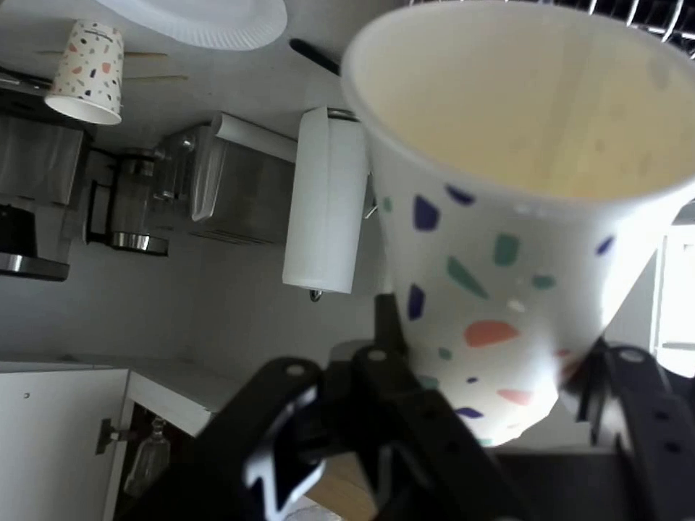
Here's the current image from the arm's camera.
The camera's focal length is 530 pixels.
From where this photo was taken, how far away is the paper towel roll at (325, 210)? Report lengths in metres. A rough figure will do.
around 0.84 metres
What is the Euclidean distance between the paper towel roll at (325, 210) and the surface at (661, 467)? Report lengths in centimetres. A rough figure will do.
around 78 centimetres
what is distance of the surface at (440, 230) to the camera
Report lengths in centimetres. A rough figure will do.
around 9 centimetres
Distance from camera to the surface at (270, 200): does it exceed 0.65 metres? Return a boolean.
true
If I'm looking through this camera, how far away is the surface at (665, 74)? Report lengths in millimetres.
around 110 millimetres
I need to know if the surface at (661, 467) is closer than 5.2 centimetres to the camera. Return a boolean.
false
